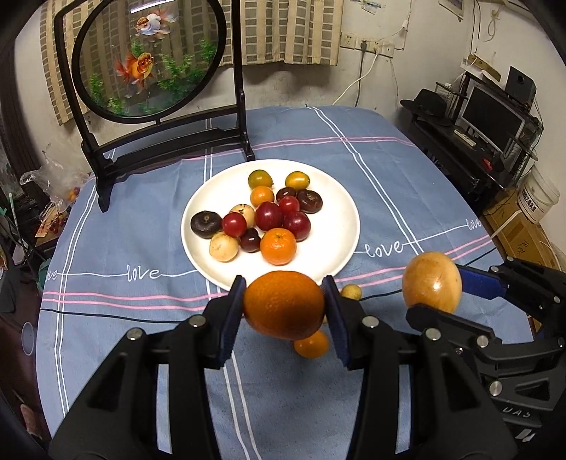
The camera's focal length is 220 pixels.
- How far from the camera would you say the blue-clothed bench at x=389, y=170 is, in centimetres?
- 40.7 centimetres
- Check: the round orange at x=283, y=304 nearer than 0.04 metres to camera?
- no
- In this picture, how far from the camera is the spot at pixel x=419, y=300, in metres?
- 0.097 metres
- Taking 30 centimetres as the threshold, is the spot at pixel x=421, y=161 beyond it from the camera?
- yes
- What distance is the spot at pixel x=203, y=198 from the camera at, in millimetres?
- 334 millimetres
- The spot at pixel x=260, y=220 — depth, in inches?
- 11.4 inches
